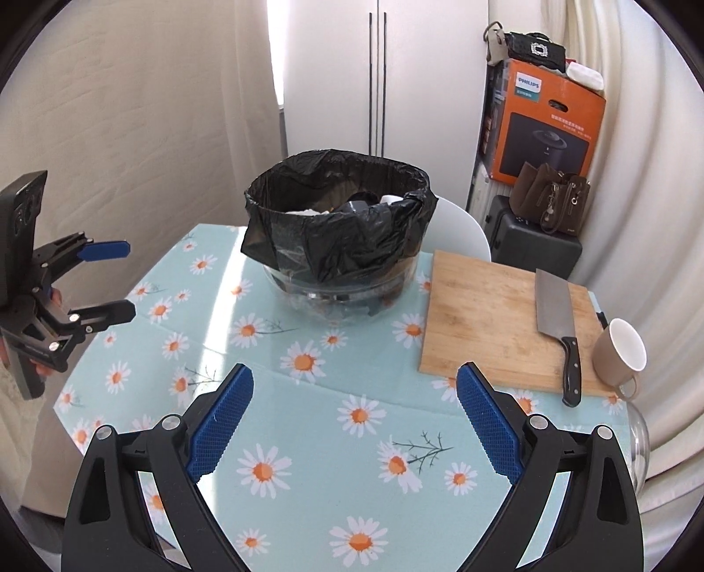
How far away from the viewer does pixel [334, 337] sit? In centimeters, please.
Its depth is about 37.6 centimeters.
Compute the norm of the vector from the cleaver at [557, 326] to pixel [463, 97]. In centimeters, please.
Around 111.0 centimeters.
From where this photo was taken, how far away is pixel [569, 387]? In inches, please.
Pixel [569, 387] sits about 10.1 inches away.
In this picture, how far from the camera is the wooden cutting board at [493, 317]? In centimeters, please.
37.2 centimeters.
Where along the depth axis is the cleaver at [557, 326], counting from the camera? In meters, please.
Looks like 0.343 meters.
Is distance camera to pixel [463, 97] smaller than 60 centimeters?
no
